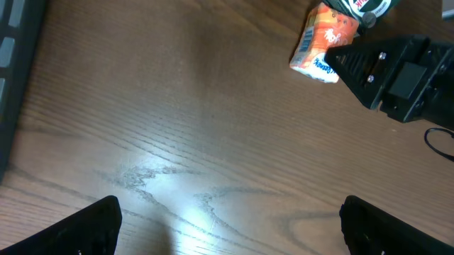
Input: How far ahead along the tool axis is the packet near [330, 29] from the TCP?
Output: 7.9 inches
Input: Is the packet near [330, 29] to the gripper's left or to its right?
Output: right
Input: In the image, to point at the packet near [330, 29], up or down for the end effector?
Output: up
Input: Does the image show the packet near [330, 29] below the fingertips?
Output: no
